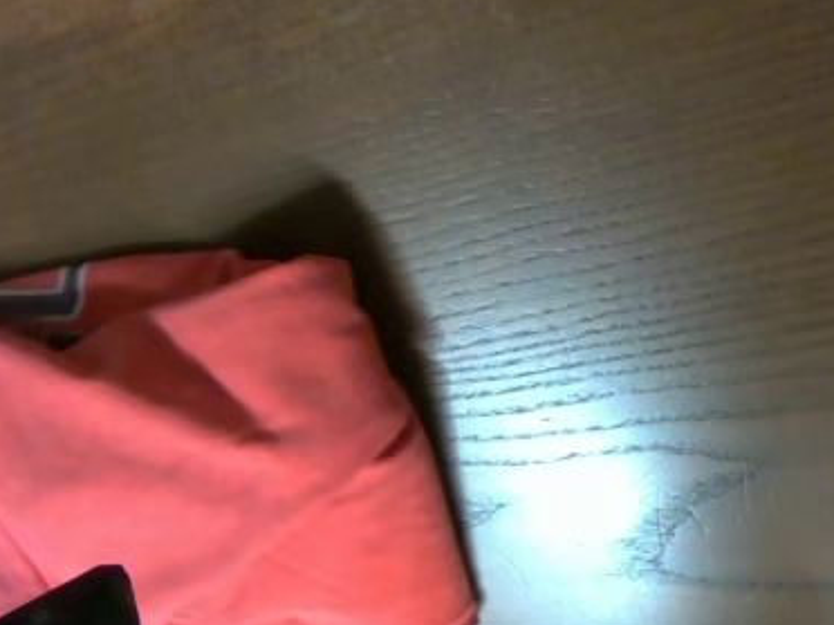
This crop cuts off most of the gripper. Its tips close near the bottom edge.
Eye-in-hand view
[request] How far must the fingertips go to be at the cloth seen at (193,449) (centimetres)? Roughly is fine.
[reply] 16 cm.
